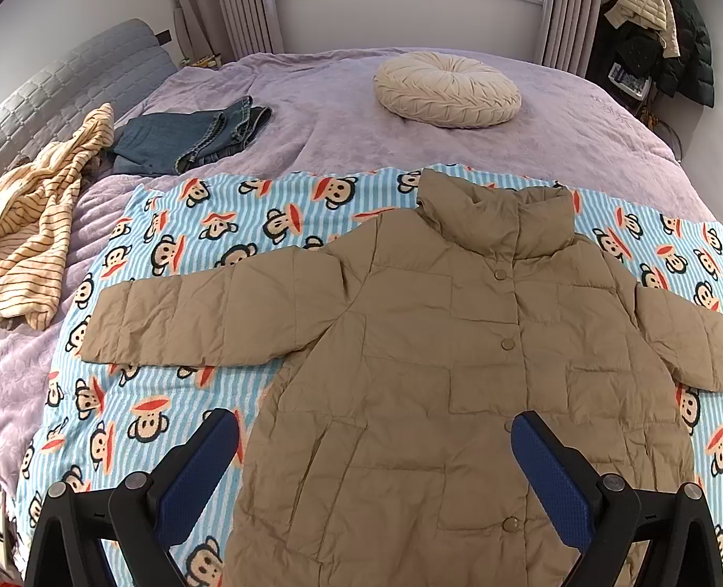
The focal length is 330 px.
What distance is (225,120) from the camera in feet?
2.355

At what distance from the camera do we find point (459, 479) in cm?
25.7

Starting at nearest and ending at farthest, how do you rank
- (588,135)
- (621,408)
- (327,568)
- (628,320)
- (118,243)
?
1. (327,568)
2. (621,408)
3. (628,320)
4. (118,243)
5. (588,135)

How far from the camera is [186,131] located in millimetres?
711

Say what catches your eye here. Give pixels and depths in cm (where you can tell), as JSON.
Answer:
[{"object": "striped yellow garment", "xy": [27, 232]}, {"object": "purple bed", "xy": [328, 116], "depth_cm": 71.9}, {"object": "blue striped monkey-print sheet", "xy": [169, 401], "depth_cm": 36.0}, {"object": "round cream cushion", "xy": [447, 90], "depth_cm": 59.5}, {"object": "tan puffer jacket", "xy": [449, 380], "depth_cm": 33.0}]

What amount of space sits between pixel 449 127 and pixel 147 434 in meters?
0.794

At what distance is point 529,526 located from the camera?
8.73 inches

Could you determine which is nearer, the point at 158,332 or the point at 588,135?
the point at 158,332

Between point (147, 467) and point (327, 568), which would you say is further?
point (147, 467)

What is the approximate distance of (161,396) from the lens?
0.366 metres

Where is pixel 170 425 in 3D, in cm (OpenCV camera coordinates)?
(-24.7, 16.3, 34.0)

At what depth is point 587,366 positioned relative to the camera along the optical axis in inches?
13.03

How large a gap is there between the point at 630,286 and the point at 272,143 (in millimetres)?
769

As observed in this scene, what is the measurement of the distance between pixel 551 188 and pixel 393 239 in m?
0.279

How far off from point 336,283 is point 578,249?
1.225 feet

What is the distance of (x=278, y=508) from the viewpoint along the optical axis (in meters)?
0.260

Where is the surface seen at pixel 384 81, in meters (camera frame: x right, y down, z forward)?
(0.051, -0.518, 0.669)

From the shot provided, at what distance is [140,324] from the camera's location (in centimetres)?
42.3
